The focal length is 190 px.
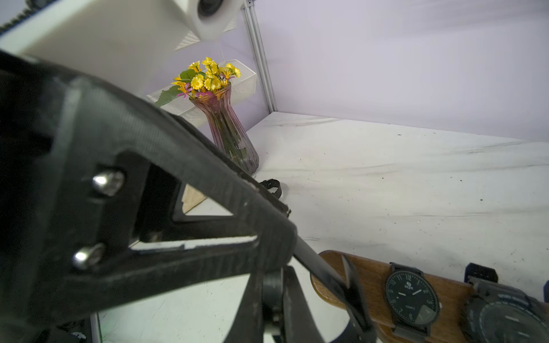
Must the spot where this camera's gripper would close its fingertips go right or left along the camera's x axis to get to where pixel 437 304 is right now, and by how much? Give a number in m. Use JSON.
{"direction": "right", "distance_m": 0.136}

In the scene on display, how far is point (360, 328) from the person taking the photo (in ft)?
0.29

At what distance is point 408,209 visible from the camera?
0.33 m

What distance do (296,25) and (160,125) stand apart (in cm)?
67.5

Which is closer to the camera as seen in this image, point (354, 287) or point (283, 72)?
point (354, 287)

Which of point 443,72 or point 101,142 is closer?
point 101,142

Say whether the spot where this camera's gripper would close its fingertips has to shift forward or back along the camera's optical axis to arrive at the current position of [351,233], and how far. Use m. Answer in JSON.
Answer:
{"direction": "forward", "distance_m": 0.226}

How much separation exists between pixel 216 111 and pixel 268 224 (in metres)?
0.40

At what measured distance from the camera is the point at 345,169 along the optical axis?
17.34 inches

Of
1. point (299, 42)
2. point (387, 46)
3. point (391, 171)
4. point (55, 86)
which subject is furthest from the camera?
point (299, 42)

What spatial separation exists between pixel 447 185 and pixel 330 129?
0.31 m

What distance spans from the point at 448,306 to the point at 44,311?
0.803 ft

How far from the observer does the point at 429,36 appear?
402mm

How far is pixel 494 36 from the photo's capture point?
0.35 m

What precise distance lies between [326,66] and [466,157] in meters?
0.41

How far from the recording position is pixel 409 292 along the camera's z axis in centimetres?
16.9

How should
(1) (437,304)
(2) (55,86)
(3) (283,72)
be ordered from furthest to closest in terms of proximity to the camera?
(3) (283,72), (1) (437,304), (2) (55,86)

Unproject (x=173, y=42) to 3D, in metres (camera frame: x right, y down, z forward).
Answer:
(-0.043, -0.051, 0.084)

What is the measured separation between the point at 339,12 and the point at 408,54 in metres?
0.20

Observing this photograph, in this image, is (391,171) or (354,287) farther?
(391,171)

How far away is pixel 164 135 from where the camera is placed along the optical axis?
0.06 m

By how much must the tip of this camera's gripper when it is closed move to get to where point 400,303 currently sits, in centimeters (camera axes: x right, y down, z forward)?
(11.2, 5.9, 7.1)

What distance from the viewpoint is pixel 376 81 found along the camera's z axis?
20.34 inches

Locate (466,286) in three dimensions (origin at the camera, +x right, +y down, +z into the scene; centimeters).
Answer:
(16.7, 9.5, 16.4)

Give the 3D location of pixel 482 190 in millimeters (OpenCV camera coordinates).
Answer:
(352, 35, 318)

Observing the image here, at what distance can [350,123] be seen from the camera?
58.4cm

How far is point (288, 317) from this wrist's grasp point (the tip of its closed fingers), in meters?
0.03
